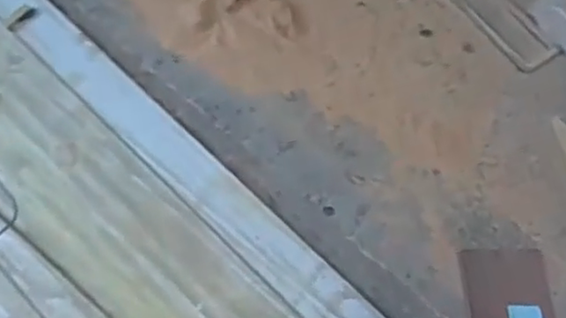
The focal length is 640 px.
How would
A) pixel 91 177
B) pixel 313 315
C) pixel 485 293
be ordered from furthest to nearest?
1. pixel 91 177
2. pixel 313 315
3. pixel 485 293

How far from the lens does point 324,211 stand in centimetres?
164.4

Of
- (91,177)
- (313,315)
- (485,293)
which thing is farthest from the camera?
(91,177)

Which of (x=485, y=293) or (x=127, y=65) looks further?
(x=127, y=65)

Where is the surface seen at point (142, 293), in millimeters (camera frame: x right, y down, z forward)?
(-330, 314, 1526)

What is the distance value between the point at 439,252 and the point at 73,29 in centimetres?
119.0

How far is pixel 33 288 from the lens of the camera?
1527mm

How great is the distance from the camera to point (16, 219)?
5.277ft

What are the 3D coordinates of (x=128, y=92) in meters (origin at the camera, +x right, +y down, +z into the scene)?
(-0.423, -0.182, 1.764)

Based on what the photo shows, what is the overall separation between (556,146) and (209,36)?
104.1 centimetres

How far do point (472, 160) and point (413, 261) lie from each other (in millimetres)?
318

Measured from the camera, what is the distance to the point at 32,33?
1845mm

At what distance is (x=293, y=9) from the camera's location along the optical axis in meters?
1.90

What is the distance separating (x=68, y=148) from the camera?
5.588ft

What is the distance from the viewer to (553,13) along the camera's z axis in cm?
194.6

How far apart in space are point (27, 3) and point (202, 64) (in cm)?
57.2

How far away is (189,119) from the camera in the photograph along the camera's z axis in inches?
68.48

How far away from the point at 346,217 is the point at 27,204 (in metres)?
0.80

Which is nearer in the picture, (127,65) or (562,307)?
(562,307)

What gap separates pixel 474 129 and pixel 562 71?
35.0 cm

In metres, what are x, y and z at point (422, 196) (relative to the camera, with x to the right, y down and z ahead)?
(0.359, 0.096, 1.656)

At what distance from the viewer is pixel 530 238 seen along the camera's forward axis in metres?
1.65
